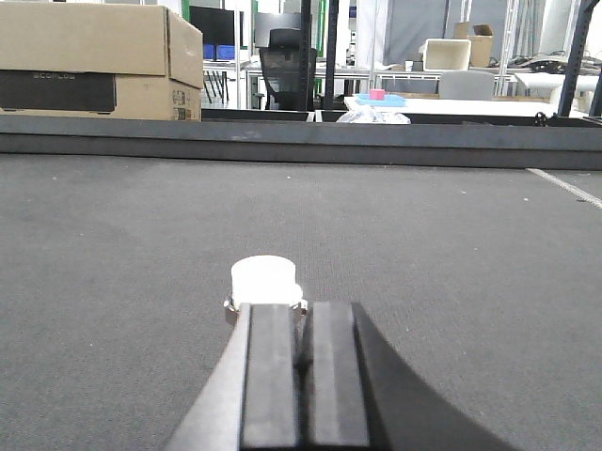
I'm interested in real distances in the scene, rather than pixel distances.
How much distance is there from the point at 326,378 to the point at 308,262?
45.7 centimetres

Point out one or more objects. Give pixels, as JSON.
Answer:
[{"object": "white table", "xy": [442, 104]}]

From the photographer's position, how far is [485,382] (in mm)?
345

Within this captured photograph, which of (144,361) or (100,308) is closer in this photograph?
(144,361)

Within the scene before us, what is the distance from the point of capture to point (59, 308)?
42.9 centimetres

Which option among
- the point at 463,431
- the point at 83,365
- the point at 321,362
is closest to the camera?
the point at 463,431

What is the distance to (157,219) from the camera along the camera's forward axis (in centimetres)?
64.9

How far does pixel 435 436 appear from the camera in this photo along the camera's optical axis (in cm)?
6.8

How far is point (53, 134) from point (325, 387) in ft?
3.39

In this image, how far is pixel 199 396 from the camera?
8.4 cm

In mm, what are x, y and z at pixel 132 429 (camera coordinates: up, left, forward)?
(-139, 107, 297)

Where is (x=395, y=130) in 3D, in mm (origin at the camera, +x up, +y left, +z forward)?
(168, -196, 968)

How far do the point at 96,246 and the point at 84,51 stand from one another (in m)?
0.55

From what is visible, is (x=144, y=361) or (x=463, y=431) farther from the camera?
(x=144, y=361)

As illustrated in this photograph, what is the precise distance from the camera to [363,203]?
74.3 cm

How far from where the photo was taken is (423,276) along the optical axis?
0.51 m

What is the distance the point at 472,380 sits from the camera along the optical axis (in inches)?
13.75

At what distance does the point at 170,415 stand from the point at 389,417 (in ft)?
0.91
